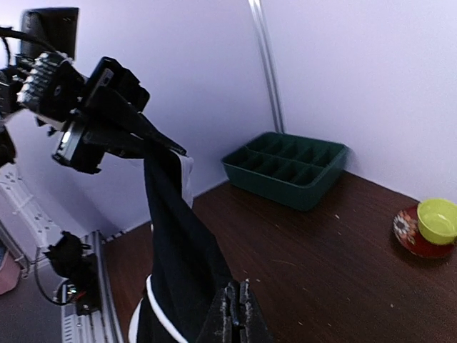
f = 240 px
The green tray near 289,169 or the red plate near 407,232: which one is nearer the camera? red plate
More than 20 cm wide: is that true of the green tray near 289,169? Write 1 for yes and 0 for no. 1
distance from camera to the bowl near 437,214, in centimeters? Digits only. 38.6
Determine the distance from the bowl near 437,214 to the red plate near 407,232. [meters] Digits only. 0.086
